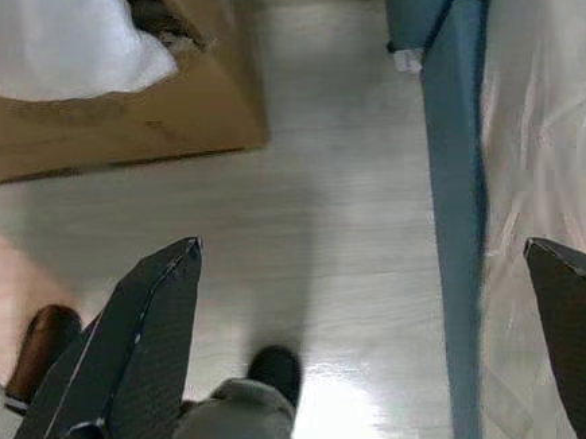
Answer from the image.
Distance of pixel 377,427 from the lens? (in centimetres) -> approximately 64.4 centimetres
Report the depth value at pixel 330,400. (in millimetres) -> approximately 651 millimetres
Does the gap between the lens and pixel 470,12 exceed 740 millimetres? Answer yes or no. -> no
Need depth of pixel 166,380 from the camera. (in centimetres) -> approximately 8.7 centimetres
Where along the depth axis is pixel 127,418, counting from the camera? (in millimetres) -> approximately 74 millimetres
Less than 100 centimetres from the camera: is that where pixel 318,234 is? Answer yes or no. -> yes
